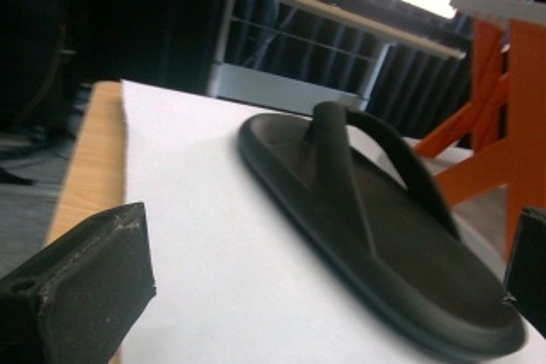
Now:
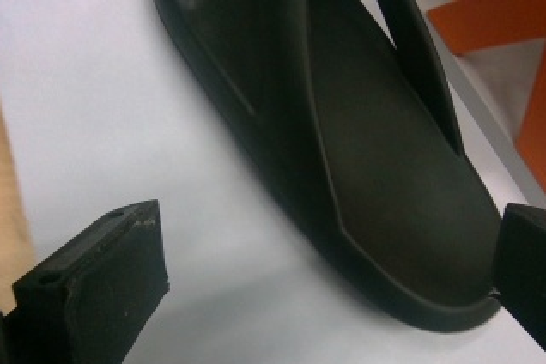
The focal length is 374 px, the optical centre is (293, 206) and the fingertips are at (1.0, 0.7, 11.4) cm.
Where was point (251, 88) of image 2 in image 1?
[306, 172]
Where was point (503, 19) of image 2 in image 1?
[477, 175]
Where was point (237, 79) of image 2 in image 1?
[296, 169]
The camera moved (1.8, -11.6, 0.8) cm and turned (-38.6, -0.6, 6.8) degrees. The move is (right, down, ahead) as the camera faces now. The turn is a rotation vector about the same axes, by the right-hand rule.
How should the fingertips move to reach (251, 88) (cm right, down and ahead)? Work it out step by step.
Same point in image 1: (306, 172)
Lens distortion: small
Without the rotation = (306, 172) rotated by (38.6, 0.6, -6.8) degrees = (291, -154)
Shift in y = -154 - 88 = -242 px
Pixels from centre = -154 - 206 = -360 px
Depth = (focal length · move down - pixels from centre · move ahead) / shift = (374 · (-11.6) - (-360) · 0.8) / (-242) = (-4338.4 - (-288)) / (-242) = -4050.4 / (-242) = 16.7 cm
Right of the camera = (x - centre x) · depth / focal length = (251 - 293) · 16.7 / 374 = -1.9 cm
Down from the camera = (y - centre y) · depth / focal length = (88 - 206) · 16.7 / 374 = -5.3 cm
Offset = (right, down, depth) - fingertips = (-1.9, -5.3, 16.7) - (1.0, 0.7, 11.4) = (-2.9, -6.0, 5.3) cm
Between the fingers? no
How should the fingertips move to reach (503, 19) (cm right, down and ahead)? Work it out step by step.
Same point in image 1: (477, 175)
Lens distortion: small
Without the rotation = (477, 175) rotated by (38.6, 0.6, -6.8) degrees = (531, -185)
Shift in y = -185 - 19 = -204 px
Pixels from centre = -185 - 206 = -391 px
Depth = (focal length · move down - pixels from centre · move ahead) / shift = (374 · (-11.6) - (-391) · 0.8) / (-204) = (-4338.4 - (-312.8)) / (-204) = -4025.6 / (-204) = 19.7 cm
Right of the camera ≈ 11.2 cm
Down from the camera ≈ -9.9 cm
Offset = (right, down, depth) - fingertips = (11.2, -9.9, 19.7) - (1.0, 0.7, 11.4) = (10.2, -10.6, 8.3) cm
Between the fingers? no
